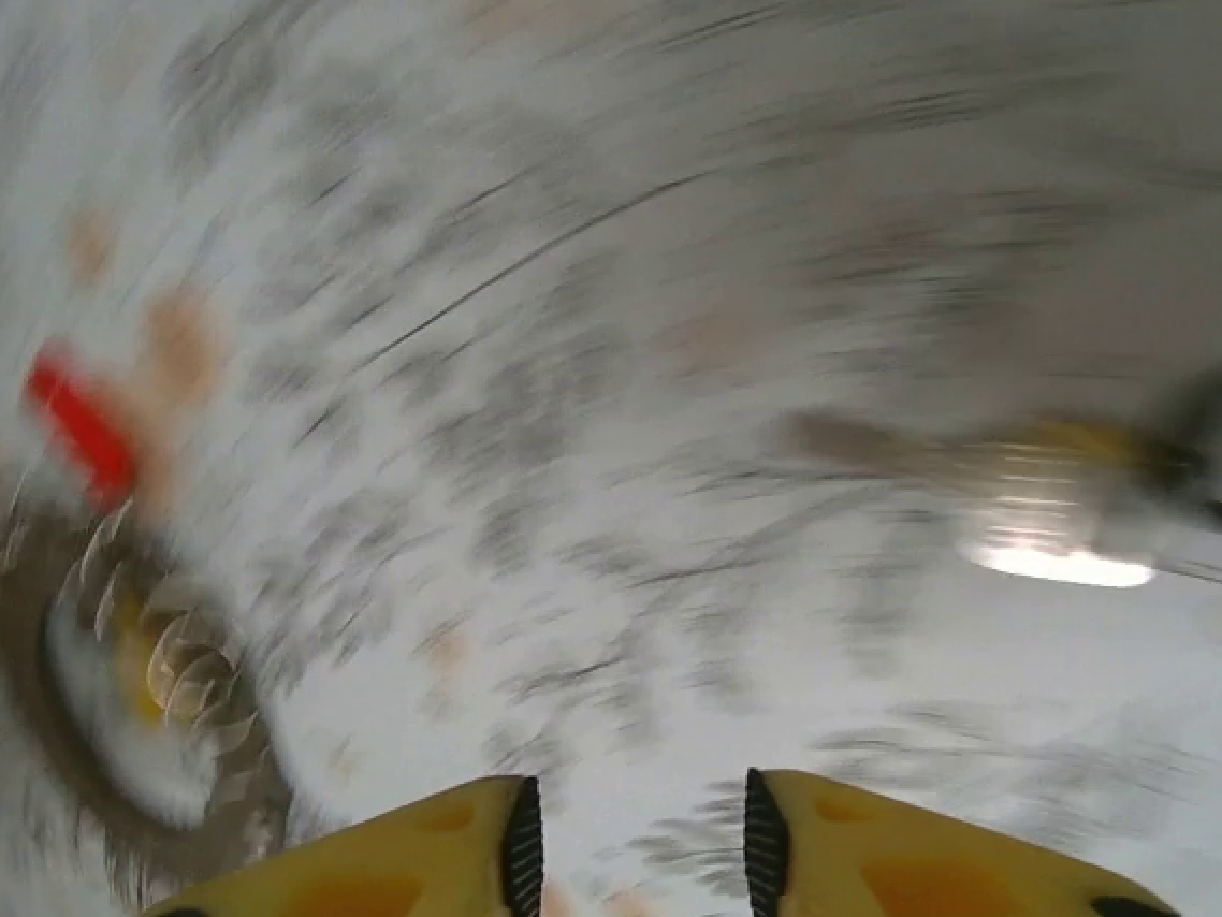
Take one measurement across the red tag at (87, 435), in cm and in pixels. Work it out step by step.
True size: about 4.7 cm
Opposite edges: (37, 359), (127, 495)
Size in pixels = sqrt((127 - 37)^2 + (495 - 359)^2) = 163 px
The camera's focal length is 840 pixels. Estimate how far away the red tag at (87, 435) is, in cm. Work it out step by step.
Distance = focal length * true size / size in pixels = 840 * 4.7 / 163 = 24.2 cm
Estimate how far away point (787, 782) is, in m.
0.084
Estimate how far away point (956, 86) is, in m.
0.110
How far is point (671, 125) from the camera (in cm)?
13.0
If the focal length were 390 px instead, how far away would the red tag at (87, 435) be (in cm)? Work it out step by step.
Distance = focal length * true size / size in pixels = 390 * 4.7 / 163 = 11.2 cm
